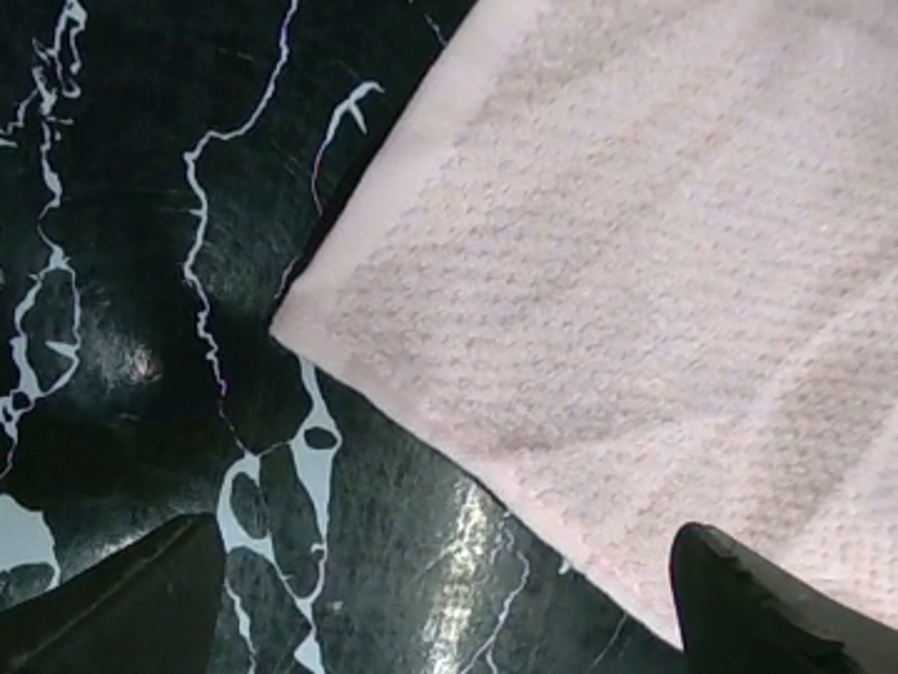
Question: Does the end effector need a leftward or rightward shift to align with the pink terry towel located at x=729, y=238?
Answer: Right.

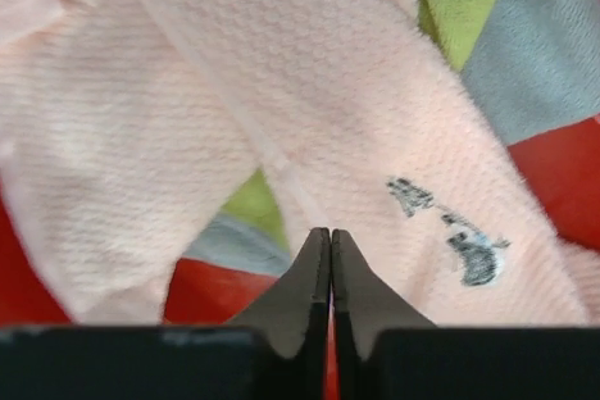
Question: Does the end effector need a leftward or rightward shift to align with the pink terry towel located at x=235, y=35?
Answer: Left.

